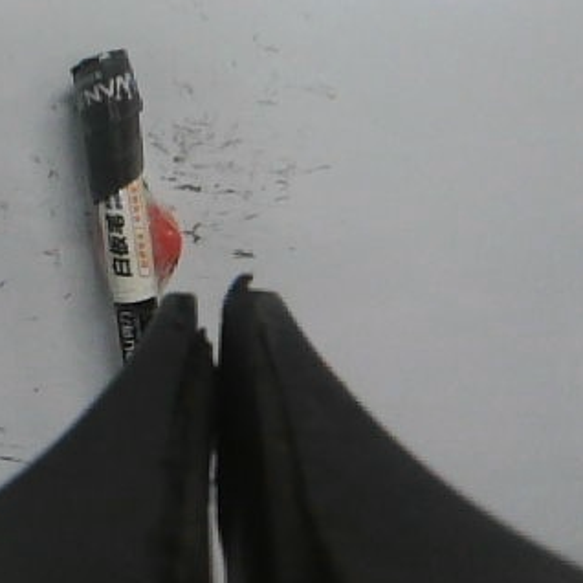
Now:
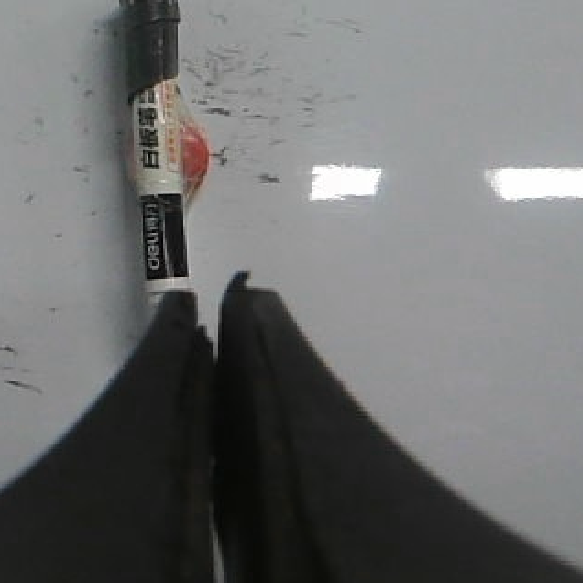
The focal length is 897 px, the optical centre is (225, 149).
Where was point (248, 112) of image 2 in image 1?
[219, 187]
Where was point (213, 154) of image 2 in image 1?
[185, 232]
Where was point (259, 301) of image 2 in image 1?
on the gripper
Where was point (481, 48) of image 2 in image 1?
[461, 112]
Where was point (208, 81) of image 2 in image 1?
[176, 156]
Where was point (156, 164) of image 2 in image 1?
[128, 272]
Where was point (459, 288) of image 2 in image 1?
[434, 353]
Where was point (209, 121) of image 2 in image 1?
[180, 199]
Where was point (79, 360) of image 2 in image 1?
hidden
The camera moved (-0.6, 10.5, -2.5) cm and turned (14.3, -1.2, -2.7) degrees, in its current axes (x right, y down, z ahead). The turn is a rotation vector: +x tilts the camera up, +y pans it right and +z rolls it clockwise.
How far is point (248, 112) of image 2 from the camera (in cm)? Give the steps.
In image 1: (219, 187)
Lens distortion: small
Corrected for the turn = (219, 187) rotated by (-14.3, 1.2, 2.7) degrees = (231, 419)
Shift in y = 419 - 112 = 307 px
Pixels from centre = 419 - 149 = 270 px
Depth = (focal length * move down - pixels from centre * move ahead) / shift = (897 * 10.5 - 270 * (-2.5)) / 307 = (9418.5 - (-675)) / 307 = 10093.5 / 307 = 32.9 cm
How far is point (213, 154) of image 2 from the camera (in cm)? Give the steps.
In image 1: (185, 232)
Lens distortion: small
Corrected for the turn = (185, 232) rotated by (-14.3, 1.2, 2.7) degrees = (193, 466)
Shift in y = 466 - 154 = 312 px
Pixels from centre = 466 - 149 = 317 px
Depth = (focal length * move down - pixels from centre * move ahead) / shift = (897 * 10.5 - 317 * (-2.5)) / 312 = (9418.5 - (-792.5)) / 312 = 10211 / 312 = 32.7 cm
